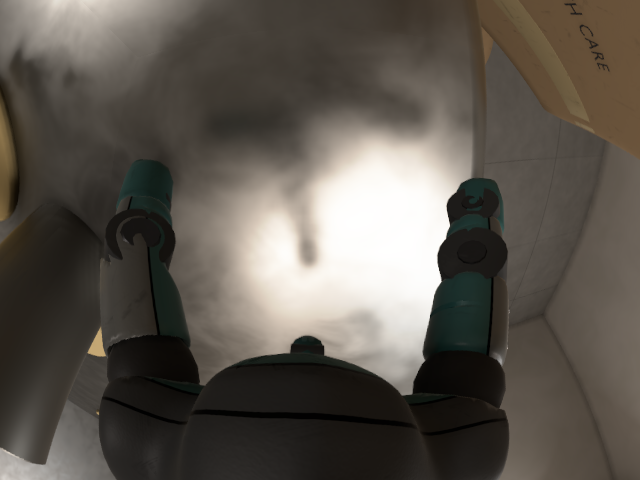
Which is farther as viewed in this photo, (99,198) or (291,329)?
(291,329)

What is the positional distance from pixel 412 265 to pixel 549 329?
2.27m

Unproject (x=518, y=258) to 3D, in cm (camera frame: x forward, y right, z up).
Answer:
(124.2, 112.6, -10.5)

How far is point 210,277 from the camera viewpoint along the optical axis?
7.71 inches

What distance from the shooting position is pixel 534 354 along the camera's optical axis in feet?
4.58

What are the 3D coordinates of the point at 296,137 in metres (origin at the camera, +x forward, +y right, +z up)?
(0.136, -0.012, 0.054)

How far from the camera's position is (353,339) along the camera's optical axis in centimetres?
24.7

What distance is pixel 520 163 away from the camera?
0.92 meters

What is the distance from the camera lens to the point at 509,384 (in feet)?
4.30

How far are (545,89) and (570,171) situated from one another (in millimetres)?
1239

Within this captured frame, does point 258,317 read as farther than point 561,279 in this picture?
No

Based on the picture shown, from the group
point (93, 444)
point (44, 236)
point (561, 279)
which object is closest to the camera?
point (44, 236)

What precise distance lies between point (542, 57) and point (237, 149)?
0.29 m

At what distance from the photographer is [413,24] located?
0.322ft

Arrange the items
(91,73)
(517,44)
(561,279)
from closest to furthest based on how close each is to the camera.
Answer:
(91,73) → (517,44) → (561,279)

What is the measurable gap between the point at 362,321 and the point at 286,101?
0.609 ft

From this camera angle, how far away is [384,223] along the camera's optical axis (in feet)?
0.55

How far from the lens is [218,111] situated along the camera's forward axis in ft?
0.41

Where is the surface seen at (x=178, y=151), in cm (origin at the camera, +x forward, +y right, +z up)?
(13.7, -8.2, 5.2)

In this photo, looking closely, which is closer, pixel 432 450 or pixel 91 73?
pixel 432 450

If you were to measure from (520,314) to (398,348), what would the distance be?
1.99m

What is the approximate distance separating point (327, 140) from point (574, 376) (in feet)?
7.54

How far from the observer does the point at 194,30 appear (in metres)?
0.10
